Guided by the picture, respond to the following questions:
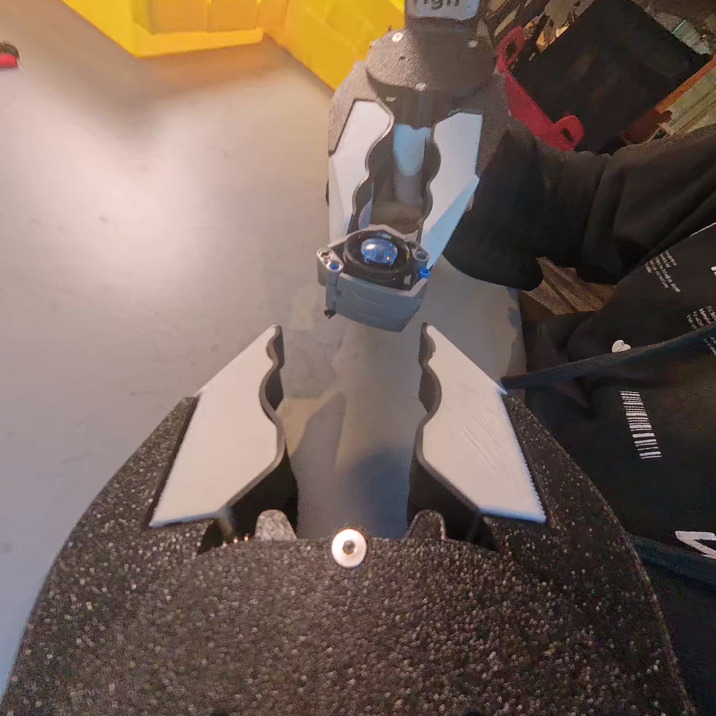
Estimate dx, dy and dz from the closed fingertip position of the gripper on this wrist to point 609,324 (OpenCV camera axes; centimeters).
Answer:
(21.0, -1.3, 9.8)

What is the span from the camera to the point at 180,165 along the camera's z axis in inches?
8.46

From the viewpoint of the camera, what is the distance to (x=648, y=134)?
2.254 meters

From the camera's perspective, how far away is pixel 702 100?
11.897 feet

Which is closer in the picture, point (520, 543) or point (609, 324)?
point (520, 543)

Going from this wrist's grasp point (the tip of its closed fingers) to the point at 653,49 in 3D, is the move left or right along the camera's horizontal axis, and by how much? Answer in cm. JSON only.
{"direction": "right", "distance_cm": 85.9}

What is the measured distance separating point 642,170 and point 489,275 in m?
0.153

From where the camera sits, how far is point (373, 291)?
0.126 m

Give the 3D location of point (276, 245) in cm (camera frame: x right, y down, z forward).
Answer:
(-6.1, -8.4, 22.4)

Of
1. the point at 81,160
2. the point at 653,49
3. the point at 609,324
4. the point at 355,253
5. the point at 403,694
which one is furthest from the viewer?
the point at 653,49

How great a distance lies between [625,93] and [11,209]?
56.97 inches

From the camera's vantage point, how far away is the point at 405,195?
0.686 feet

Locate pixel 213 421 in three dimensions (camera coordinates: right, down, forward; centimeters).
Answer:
(-3.9, 1.7, 8.2)

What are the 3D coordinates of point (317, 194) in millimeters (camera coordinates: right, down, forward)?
(-37, -150, 276)

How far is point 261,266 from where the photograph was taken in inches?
8.20

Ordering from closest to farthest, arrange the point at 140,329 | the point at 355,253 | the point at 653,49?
the point at 355,253 < the point at 140,329 < the point at 653,49

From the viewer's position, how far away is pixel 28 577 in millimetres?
101

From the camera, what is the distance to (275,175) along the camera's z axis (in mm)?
259

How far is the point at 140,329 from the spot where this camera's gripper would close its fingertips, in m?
0.111

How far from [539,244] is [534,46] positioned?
2.145 metres

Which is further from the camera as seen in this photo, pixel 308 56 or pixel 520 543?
pixel 308 56

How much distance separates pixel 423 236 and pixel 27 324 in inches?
7.22

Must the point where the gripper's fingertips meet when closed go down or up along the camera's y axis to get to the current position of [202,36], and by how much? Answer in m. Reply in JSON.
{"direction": "up", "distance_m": 0.278}

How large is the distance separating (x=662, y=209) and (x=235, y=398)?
1.266 feet

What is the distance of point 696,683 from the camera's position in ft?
0.446

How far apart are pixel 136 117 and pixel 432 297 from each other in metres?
0.267

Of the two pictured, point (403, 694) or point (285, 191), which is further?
point (285, 191)
